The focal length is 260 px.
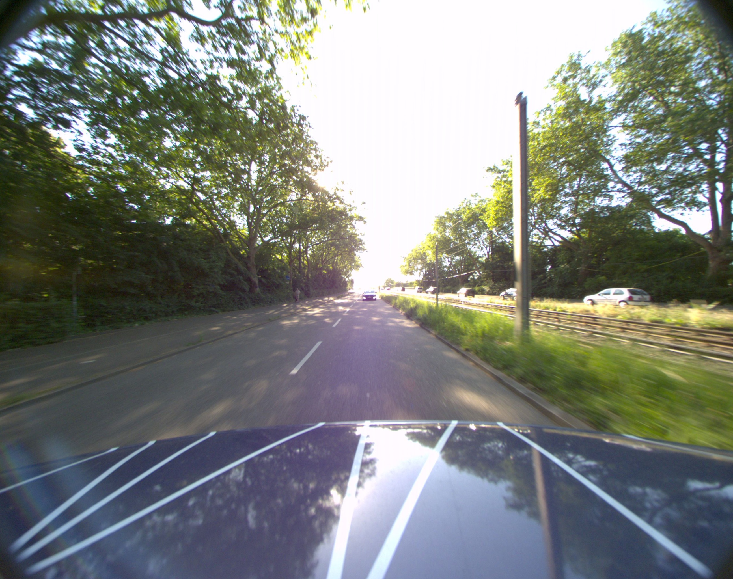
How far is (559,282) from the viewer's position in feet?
99.3

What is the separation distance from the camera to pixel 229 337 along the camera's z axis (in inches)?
372

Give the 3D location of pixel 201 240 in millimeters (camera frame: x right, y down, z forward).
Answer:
(-11722, -3645, 18081)

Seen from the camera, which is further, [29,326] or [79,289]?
[79,289]

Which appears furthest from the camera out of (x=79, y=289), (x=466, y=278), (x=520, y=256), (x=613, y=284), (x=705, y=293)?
(x=466, y=278)

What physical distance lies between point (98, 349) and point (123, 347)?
598 millimetres

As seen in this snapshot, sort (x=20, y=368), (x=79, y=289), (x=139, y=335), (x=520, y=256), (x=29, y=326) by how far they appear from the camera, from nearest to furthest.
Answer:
(x=520, y=256)
(x=20, y=368)
(x=29, y=326)
(x=139, y=335)
(x=79, y=289)

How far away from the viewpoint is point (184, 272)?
16.1 m

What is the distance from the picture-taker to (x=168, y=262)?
14.8 m

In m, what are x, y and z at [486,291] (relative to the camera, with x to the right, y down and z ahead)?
(21.08, -0.18, 45.69)

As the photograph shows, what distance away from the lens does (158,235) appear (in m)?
15.8

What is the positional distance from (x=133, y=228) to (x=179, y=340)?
28.5 feet

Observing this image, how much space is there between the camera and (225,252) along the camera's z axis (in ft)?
65.2

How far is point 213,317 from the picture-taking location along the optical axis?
16.2 m

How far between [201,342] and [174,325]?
20.1 feet

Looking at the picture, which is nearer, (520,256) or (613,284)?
(520,256)

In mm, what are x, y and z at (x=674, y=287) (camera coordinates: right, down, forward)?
(22980, -352, 19330)

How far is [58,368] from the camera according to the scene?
5.85 meters

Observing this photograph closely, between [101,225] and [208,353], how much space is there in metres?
9.76

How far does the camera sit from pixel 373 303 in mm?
27418

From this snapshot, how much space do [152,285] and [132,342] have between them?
9363 mm

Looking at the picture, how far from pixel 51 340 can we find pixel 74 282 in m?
4.31
